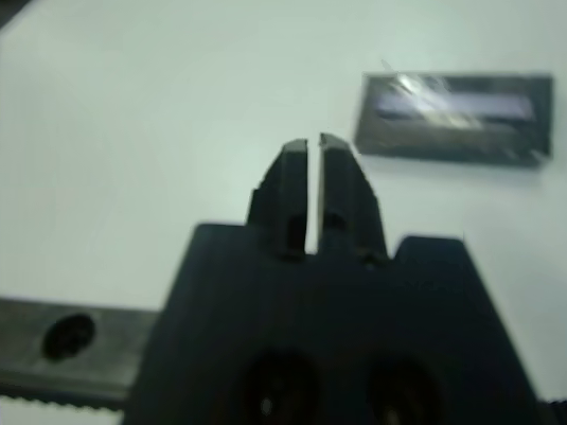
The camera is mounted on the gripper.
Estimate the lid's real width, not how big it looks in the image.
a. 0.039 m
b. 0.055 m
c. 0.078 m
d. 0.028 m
b
